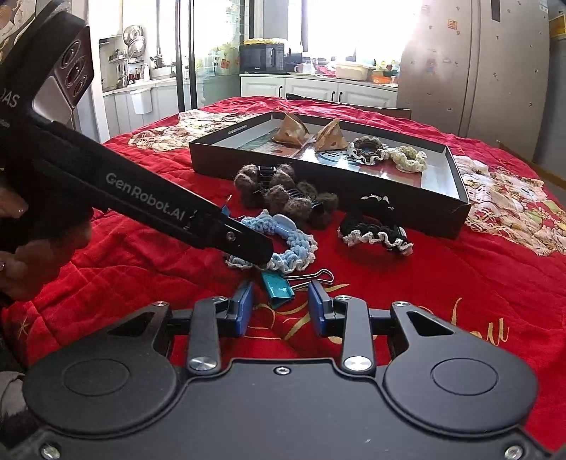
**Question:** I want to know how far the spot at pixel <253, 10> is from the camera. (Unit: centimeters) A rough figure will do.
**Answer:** About 191 cm

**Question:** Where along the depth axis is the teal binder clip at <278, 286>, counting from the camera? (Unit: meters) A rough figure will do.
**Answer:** About 0.16 m

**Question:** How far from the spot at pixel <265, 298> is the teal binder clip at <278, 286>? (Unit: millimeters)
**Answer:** About 12 mm

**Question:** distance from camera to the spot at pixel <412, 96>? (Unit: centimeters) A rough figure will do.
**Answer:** About 121 cm

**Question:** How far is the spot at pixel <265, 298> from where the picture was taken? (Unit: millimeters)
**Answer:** About 159 mm

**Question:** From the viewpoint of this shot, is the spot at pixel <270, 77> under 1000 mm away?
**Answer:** No

